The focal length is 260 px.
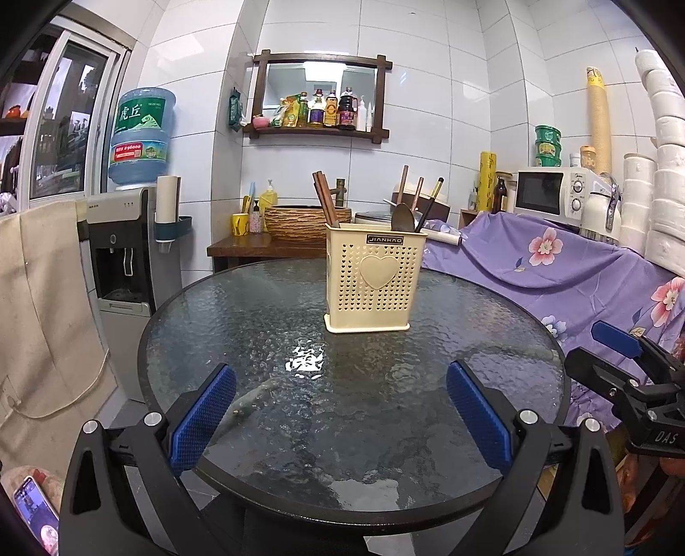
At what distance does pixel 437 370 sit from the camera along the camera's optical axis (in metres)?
0.314

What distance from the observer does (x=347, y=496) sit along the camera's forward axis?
0.152m

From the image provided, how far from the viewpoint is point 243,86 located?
1.000 metres

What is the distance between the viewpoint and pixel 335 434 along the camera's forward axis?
8.45 inches

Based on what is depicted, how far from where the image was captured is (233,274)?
637 millimetres

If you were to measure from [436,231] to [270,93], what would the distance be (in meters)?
1.172

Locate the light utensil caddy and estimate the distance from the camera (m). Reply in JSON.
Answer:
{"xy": [374, 285], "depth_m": 0.375}

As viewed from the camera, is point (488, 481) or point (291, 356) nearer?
point (488, 481)

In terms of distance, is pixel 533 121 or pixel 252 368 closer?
pixel 252 368

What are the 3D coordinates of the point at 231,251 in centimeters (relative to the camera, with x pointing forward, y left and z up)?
(96.2, 43.3, 14.5)

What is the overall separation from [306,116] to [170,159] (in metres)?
0.708

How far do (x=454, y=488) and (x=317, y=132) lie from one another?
1.443 m

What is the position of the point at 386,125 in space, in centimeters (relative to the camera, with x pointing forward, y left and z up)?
(125.2, -24.9, 90.9)

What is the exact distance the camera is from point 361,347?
36.1cm

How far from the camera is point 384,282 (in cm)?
37.5

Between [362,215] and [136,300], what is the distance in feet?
3.149

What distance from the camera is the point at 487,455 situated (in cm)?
6.4

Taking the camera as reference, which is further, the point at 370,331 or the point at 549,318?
the point at 549,318
